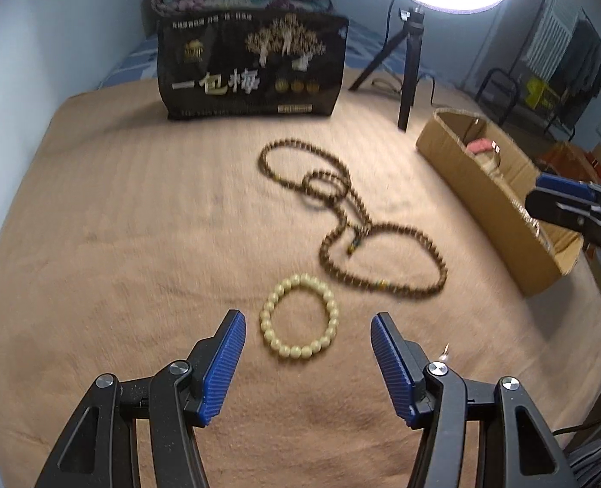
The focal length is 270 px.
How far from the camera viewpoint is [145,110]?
12.22 inches

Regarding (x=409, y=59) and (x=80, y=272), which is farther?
(x=409, y=59)

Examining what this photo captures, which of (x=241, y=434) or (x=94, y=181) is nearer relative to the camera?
(x=241, y=434)

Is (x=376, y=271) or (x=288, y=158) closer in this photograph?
(x=376, y=271)

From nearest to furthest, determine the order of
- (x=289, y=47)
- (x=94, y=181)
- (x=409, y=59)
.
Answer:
(x=94, y=181) → (x=289, y=47) → (x=409, y=59)

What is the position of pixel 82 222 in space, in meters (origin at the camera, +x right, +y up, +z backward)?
(-0.221, 0.023, -0.200)

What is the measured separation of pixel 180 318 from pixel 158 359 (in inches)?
1.40

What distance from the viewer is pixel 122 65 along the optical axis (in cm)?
47.9

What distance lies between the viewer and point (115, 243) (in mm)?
195

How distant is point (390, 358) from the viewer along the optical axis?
8.7cm

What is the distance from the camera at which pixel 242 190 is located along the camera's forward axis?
0.807ft

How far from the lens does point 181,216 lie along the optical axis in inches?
8.68

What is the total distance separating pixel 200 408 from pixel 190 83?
0.339 meters

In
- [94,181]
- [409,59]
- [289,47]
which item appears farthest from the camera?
[409,59]

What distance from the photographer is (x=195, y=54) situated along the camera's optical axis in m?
0.241

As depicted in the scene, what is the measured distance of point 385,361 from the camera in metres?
0.092

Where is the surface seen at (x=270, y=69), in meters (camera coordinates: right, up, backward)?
(-0.038, 0.217, -0.277)

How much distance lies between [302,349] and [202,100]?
309mm

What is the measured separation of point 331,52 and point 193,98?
0.184 m

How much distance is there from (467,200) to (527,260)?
0.106m

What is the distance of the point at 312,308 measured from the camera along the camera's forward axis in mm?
194

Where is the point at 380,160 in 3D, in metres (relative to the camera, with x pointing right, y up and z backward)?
(0.097, 0.102, -0.302)

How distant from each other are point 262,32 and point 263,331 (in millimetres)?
319
